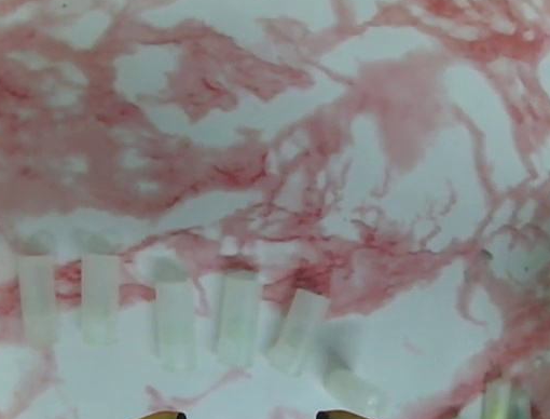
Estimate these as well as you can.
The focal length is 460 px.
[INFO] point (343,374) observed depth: 8 inches.
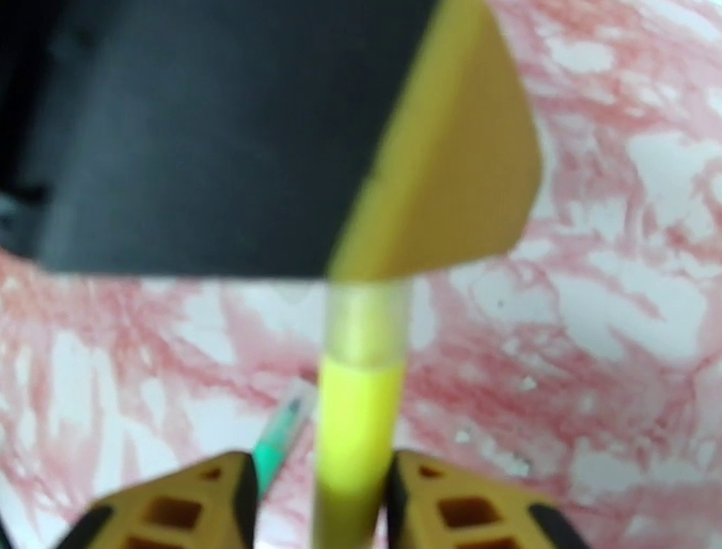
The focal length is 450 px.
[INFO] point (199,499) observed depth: 3 inches.
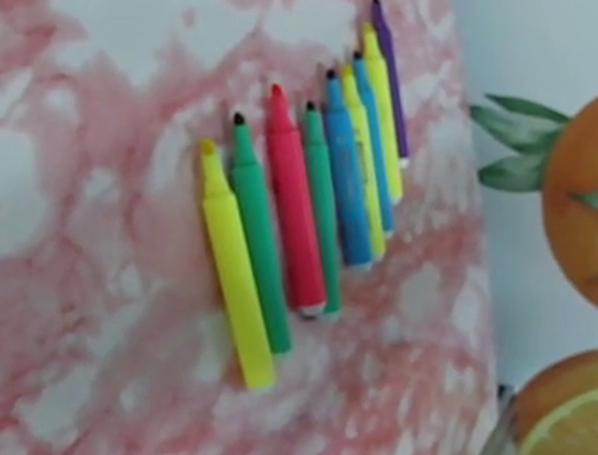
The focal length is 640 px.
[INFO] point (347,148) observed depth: 15 inches.
